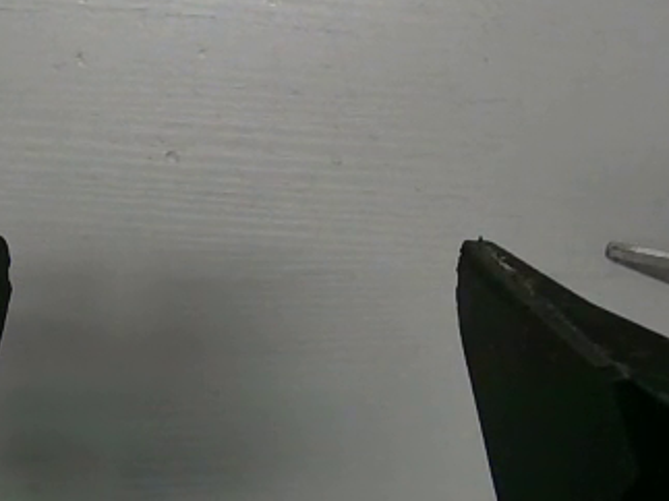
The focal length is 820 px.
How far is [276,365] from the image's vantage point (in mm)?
282

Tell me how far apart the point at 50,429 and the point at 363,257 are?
11.9 centimetres

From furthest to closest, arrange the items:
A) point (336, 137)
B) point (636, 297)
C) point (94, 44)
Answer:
point (636, 297)
point (336, 137)
point (94, 44)

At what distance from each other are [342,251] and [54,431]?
113 millimetres

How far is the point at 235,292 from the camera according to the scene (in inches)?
10.75

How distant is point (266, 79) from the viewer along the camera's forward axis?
0.26 metres

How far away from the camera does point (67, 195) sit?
25.3 cm

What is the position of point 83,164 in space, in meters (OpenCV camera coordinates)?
(-0.080, -0.027, 0.252)

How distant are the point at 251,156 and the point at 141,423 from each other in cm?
9.8

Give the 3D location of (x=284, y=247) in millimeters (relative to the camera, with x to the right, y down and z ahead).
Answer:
(-17, -1, 273)

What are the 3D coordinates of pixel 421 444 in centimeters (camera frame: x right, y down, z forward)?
(3.0, 6.8, 30.2)

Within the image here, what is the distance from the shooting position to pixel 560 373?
0.10 m

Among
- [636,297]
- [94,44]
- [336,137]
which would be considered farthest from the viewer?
[636,297]

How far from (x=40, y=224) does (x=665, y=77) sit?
0.22 metres

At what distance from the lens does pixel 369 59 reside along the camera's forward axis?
26.5 centimetres

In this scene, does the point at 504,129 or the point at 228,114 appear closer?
the point at 228,114

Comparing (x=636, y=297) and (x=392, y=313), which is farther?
(x=636, y=297)

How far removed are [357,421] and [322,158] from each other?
94mm

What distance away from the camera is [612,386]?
89mm

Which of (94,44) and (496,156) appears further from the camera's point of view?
(496,156)

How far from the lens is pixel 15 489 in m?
0.27

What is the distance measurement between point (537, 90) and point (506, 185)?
34 millimetres

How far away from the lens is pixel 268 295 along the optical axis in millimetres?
276
